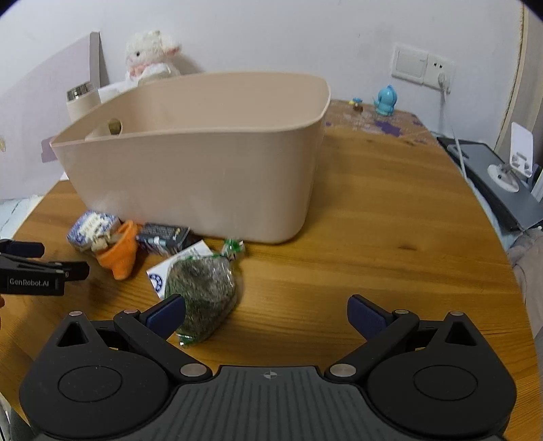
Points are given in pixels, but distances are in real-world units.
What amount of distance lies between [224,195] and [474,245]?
28.4 centimetres

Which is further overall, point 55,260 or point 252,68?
point 252,68

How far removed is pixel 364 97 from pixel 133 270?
615 mm

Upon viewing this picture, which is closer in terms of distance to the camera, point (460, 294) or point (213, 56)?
point (460, 294)

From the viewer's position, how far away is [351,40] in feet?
1.404

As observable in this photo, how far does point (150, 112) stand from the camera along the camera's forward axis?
33.9 centimetres

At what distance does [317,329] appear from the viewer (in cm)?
18.1

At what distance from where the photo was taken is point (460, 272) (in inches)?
8.08

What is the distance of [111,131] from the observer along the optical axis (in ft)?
1.381

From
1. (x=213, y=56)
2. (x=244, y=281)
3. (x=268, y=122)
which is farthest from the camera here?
(x=213, y=56)

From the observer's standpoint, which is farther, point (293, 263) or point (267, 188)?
point (293, 263)

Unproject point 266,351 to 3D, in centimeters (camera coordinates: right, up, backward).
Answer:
(-0.1, -8.1, -17.1)

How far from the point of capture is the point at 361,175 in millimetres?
313

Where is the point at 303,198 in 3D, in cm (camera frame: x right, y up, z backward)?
(2.9, 3.3, -20.5)

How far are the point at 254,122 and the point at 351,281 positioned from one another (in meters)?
0.252

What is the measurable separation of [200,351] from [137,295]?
0.266ft

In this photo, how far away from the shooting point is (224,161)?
163 millimetres

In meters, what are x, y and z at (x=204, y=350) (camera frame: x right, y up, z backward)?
(-0.047, -0.083, -0.172)

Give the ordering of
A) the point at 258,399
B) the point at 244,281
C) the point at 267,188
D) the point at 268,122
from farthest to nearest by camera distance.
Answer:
1. the point at 268,122
2. the point at 244,281
3. the point at 267,188
4. the point at 258,399

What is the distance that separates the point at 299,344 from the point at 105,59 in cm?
85.3

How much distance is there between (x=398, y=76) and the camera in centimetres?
46.2

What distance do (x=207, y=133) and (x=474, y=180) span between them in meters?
0.559

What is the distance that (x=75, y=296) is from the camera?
0.200 metres
